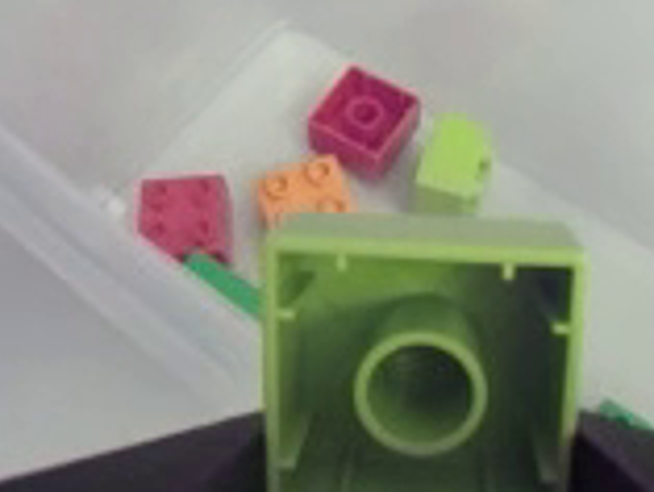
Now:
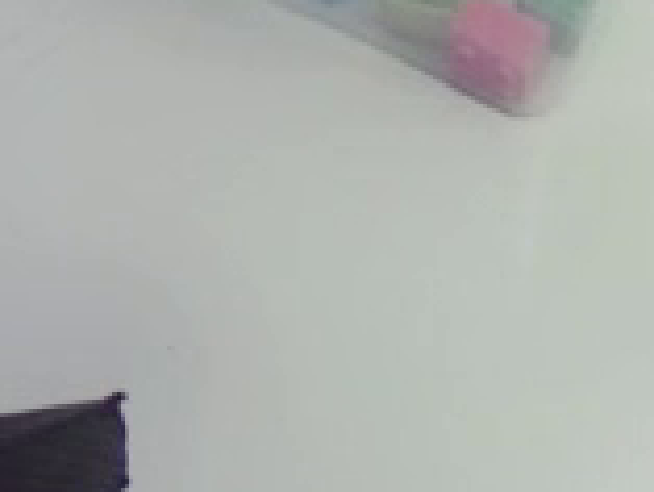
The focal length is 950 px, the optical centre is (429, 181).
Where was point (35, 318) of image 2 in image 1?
out of view
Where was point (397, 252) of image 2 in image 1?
out of view
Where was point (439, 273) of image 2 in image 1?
out of view
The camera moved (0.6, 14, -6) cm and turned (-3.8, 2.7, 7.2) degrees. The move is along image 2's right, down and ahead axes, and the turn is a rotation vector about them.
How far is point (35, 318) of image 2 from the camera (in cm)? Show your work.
Same point in image 1: out of view, so can't triangulate
Depth ≈ 32.2 cm
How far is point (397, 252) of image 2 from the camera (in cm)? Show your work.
Same point in image 1: out of view, so can't triangulate
Depth ≈ 33.6 cm
